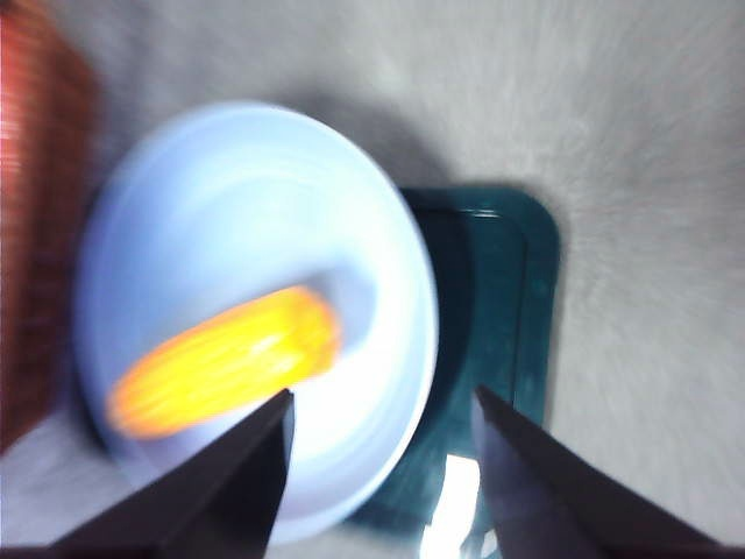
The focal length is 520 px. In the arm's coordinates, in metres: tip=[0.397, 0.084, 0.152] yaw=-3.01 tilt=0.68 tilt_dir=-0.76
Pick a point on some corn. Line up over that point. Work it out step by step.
Corn: pixel (228, 359)
Where the gripper would land: (504, 382)
Offset right in the picture ≈ -0.109 m
Offset up in the picture ≈ 0.008 m
Picture right, in the arm's axes = (cos(yaw), sin(yaw)) = (cos(-3.01), sin(-3.01)) = (-0.991, -0.131)
Picture up, in the arm's axes = (-sin(yaw), cos(yaw)) = (0.131, -0.991)
Move = offset right × picture right + offset up × picture up = -0.109 × (-0.991, -0.131) + 0.008 × (0.131, -0.991) = (0.109, 0.006) m
Target = tip + move = (0.397, 0.084) + (0.109, 0.006) = (0.506, 0.090) m
Distance to move = √(0.109² + 0.006²) = 0.109 m
Lined up to begin with (within 0.02 m)? 0.109 ≥ 0.02, so no
